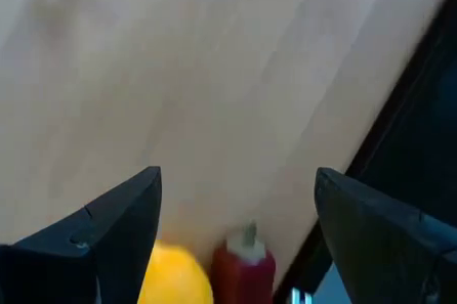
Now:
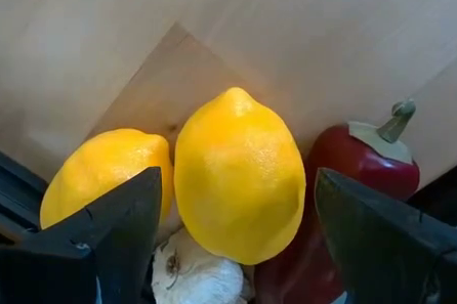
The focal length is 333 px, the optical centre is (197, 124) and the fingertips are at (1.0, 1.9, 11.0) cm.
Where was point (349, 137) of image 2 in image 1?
[227, 253]
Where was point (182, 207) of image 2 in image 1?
out of view
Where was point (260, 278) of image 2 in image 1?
out of view
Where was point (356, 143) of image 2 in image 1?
[231, 256]
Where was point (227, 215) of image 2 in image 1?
out of view
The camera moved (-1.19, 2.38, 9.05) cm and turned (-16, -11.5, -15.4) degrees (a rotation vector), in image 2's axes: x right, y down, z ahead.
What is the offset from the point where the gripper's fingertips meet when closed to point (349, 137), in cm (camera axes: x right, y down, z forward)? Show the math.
In image 1: (227, 253)
Lens distortion: small
Without the rotation = (227, 253) rotated by (16, 11.5, 15.4) degrees = (269, 169)
Shift in x = 269 - 349 = -80 px
Pixels from centre = 269 - 197 = 72 px
Depth = (focal length * move right - pixels from centre * move ahead) / shift = (333 * (-1.19) - 72 * 9.05) / (-80) = (-396.27 - 651.6) / (-80) = -1047.87 / (-80) = 13.1 cm
Right of the camera = (x - centre x) * depth / focal length = (349 - 197) * 13.1 / 333 = 6.0 cm
Down from the camera = (y - centre y) * depth / focal length = (137 - 124) * 13.1 / 333 = 0.5 cm
From the fingertips = (right, down, depth) - fingertips = (6.0, 0.5, 13.1) - (1.0, 1.9, 11.0) = (5.0, -1.4, 2.1) cm
Between the fingers? no
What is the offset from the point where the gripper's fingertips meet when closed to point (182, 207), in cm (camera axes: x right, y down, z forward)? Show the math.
In image 1: out of view, so can't triangulate
Depth by eye ~ 13.4 cm
Right of the camera = (x - centre x) * depth / focal length = (182 - 197) * 13.4 / 333 = -0.6 cm
Down from the camera = (y - centre y) * depth / focal length = (207 - 124) * 13.4 / 333 = 3.3 cm
From the fingertips = (right, down, depth) - fingertips = (-0.6, 3.3, 13.4) - (1.0, 1.9, 11.0) = (-1.6, 1.4, 2.4) cm
Between the fingers? no
